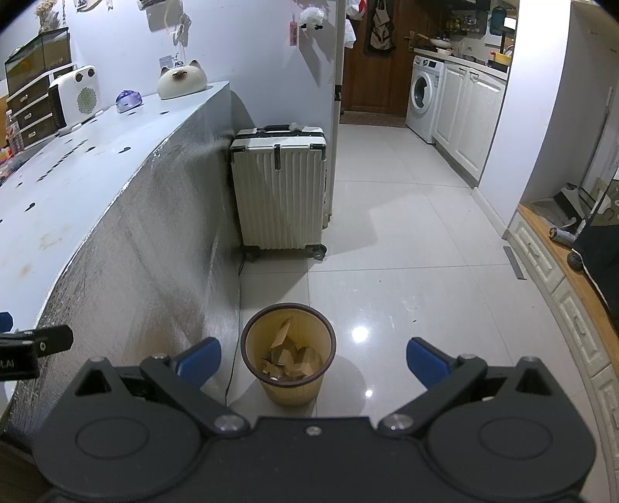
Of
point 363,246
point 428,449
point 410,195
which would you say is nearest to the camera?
point 428,449

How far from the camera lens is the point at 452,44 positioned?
6.683 ft

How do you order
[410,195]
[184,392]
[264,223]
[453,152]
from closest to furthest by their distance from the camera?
[184,392] → [264,223] → [410,195] → [453,152]

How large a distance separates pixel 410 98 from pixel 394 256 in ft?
6.880

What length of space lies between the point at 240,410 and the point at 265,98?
1125mm

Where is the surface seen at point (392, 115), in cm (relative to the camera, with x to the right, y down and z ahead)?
(84.7, -172.6, 284.1)

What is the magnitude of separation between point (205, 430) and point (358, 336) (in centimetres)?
100.7

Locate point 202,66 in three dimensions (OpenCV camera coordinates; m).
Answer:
(-0.436, -0.776, 0.836)

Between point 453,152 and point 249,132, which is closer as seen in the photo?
point 249,132

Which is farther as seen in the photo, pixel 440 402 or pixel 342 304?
pixel 342 304

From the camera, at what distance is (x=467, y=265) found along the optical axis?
1288 mm

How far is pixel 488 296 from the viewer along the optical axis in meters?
1.152

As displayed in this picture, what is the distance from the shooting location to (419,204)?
1641 millimetres

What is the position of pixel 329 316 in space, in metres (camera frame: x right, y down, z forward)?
(0.047, 0.180, 1.081)

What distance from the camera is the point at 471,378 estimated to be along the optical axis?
0.072 metres

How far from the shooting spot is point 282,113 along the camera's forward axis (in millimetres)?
1016

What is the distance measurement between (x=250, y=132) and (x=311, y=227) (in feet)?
1.503

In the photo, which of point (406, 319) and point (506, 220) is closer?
point (406, 319)

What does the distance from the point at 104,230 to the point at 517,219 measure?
1734 millimetres

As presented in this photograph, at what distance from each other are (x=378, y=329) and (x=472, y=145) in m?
1.542

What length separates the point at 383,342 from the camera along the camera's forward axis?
100.5 centimetres

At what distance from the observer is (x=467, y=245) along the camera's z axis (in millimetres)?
1392

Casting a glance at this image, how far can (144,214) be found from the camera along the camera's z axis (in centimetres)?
38.4
